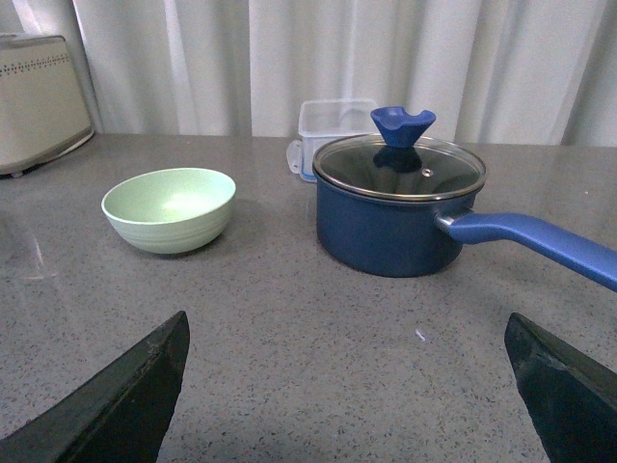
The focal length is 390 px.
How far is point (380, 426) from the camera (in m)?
0.23
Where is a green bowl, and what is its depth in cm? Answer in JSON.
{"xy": [170, 211], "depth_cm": 44.4}
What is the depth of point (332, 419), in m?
0.24
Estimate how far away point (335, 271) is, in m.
0.37
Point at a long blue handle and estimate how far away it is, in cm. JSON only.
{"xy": [583, 256], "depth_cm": 22.9}
